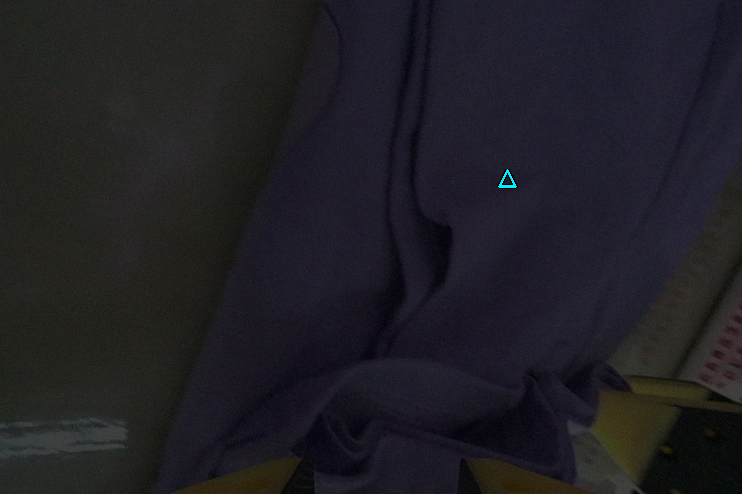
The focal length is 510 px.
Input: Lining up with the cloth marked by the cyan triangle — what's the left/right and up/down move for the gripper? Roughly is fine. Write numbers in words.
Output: Three centimetres to the right, three centimetres up
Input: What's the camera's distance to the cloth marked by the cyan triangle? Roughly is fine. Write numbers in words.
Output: Fourteen centimetres
